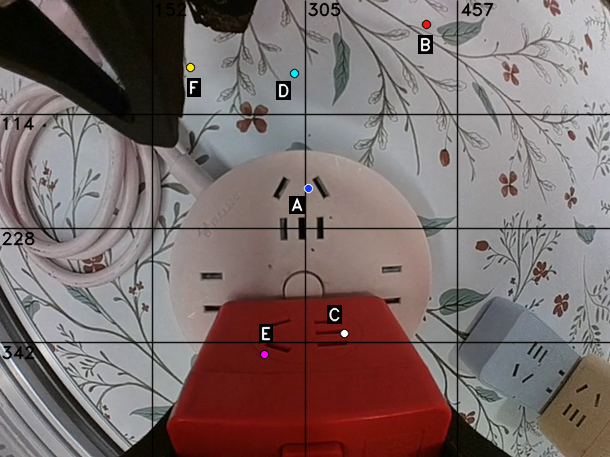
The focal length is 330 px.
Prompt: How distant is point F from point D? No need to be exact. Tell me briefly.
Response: About 48 millimetres, straight-line.

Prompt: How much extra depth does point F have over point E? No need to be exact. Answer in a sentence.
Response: It's 53 millimetres farther away.

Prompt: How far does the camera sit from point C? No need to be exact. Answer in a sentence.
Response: The depth is 85 millimetres.

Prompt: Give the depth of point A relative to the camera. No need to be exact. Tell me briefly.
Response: About 111 millimetres from the camera.

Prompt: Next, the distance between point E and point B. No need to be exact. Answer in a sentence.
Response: I'd say 162 millimetres.

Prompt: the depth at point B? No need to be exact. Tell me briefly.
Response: 134 millimetres or so.

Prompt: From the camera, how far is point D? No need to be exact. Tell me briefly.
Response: Depth: 133 millimetres.

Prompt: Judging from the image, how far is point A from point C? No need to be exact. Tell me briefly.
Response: Roughly 50 millimetres.

